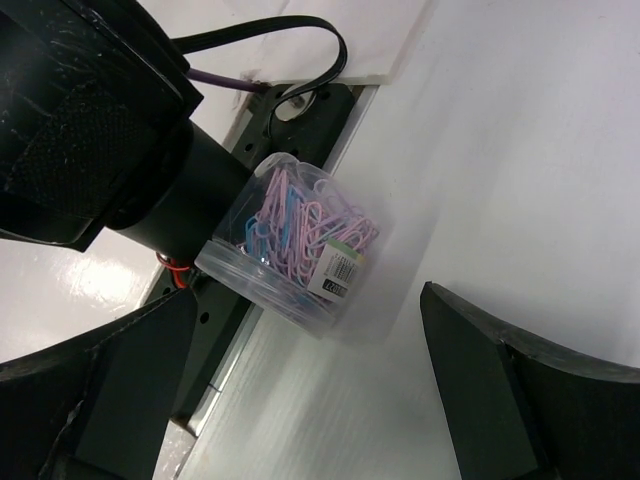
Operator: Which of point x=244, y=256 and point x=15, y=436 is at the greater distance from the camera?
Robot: point x=244, y=256
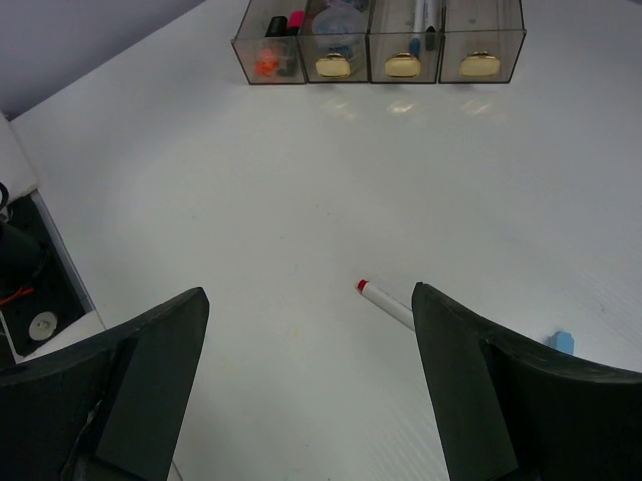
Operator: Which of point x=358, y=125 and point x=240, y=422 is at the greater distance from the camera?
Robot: point x=358, y=125
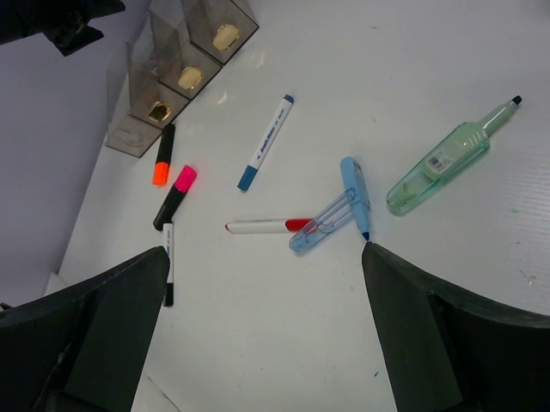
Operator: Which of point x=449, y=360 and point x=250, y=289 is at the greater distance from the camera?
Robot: point x=250, y=289
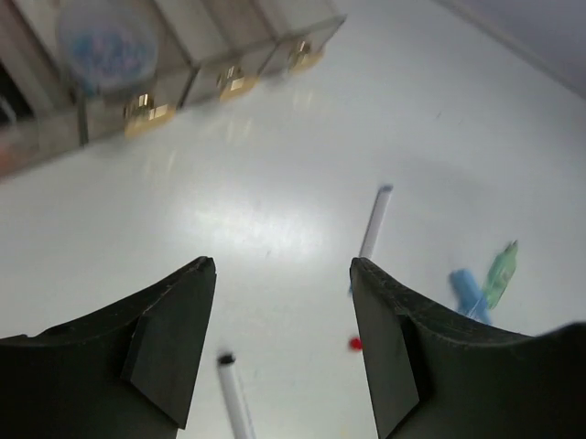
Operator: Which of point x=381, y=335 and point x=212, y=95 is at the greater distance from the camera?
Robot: point x=212, y=95
